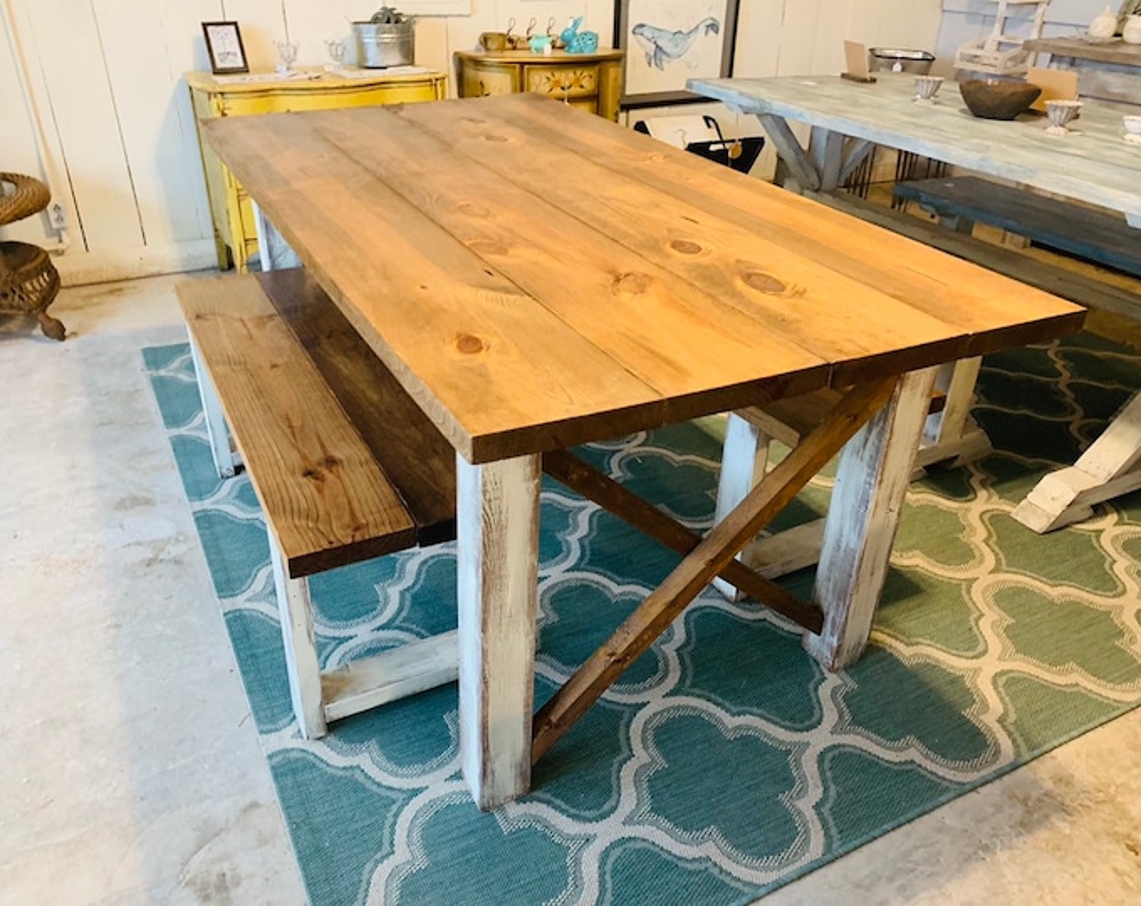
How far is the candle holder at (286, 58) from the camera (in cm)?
322.9
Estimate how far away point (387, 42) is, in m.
3.271
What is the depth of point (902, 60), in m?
4.156
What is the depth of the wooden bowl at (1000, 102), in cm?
254.3
